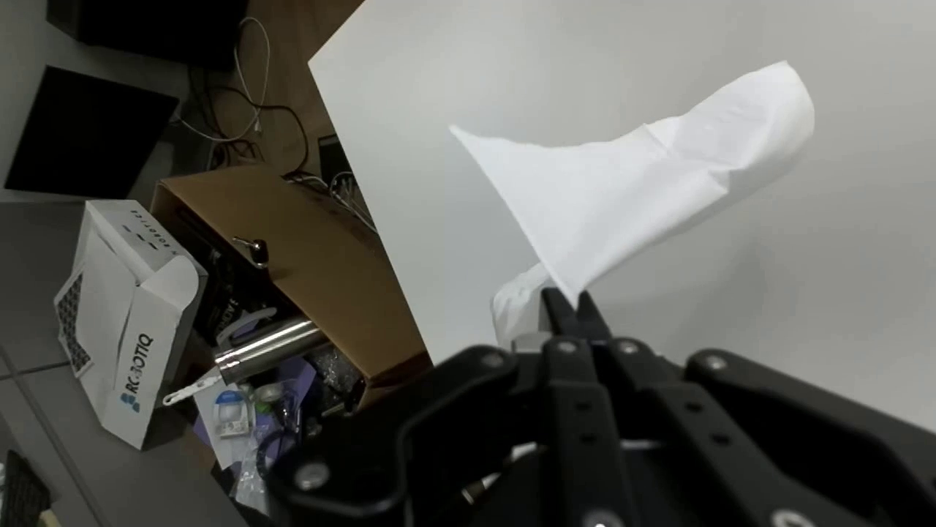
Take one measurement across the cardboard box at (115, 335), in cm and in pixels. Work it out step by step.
Physical span ≈ 47.0 cm
Endpoints: (92, 407), (153, 218)
Span in pixels = √((153 − 92)² + (407 − 218)²) = 199 px
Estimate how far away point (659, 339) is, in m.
0.43
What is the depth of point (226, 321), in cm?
117.4
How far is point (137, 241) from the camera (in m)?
1.13
